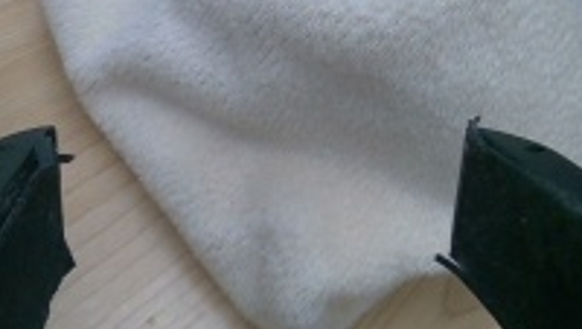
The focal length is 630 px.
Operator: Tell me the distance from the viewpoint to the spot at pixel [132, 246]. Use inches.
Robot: 9in from the camera.
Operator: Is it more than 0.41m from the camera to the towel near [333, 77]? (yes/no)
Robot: no
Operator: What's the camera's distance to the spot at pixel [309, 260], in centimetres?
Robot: It's roughly 20cm from the lens.
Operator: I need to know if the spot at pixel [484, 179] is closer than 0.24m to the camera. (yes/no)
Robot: yes
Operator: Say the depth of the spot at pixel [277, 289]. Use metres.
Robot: About 0.20m from the camera.
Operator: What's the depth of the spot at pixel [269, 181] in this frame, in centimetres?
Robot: Estimated at 21cm.
